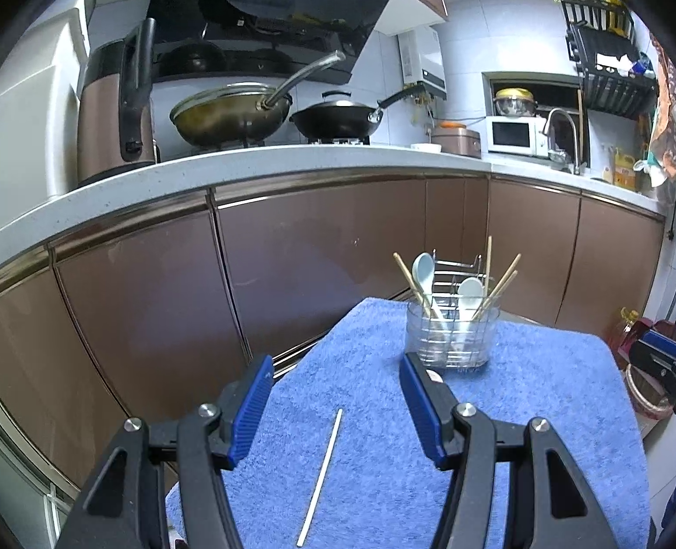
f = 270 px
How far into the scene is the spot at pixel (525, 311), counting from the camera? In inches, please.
I'd say 43 inches.

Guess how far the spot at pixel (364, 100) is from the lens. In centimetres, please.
Roughly 119 centimetres from the viewpoint.

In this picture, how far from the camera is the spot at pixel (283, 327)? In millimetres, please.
About 499 millimetres from the camera.

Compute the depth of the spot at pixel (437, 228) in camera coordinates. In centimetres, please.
That's 81 centimetres.

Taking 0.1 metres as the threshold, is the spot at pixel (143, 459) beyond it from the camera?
Nope

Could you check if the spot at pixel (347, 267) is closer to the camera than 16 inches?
Nope

